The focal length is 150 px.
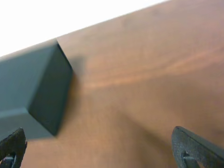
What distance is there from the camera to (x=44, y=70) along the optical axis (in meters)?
0.242

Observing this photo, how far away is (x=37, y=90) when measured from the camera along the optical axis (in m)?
0.213

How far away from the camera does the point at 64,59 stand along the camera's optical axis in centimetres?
32.0

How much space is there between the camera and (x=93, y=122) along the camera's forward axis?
247 mm

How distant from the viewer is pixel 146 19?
447 millimetres

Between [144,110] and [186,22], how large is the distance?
270 mm

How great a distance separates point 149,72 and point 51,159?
0.734 feet

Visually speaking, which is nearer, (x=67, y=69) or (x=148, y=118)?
(x=148, y=118)

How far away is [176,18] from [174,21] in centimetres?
1.6

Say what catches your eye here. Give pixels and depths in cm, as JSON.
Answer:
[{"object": "container", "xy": [13, 88], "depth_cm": 22.3}]

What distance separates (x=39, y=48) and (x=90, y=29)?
247mm

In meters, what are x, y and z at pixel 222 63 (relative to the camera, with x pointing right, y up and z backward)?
(0.179, 0.033, -0.267)

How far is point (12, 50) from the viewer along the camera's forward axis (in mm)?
607

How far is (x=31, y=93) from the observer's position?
203 mm

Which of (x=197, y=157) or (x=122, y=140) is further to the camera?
(x=122, y=140)

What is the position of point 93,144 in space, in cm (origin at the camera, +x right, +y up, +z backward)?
(-2.7, -8.9, -22.0)

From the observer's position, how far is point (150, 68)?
30.1 cm

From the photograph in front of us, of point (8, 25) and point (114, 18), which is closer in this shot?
point (114, 18)
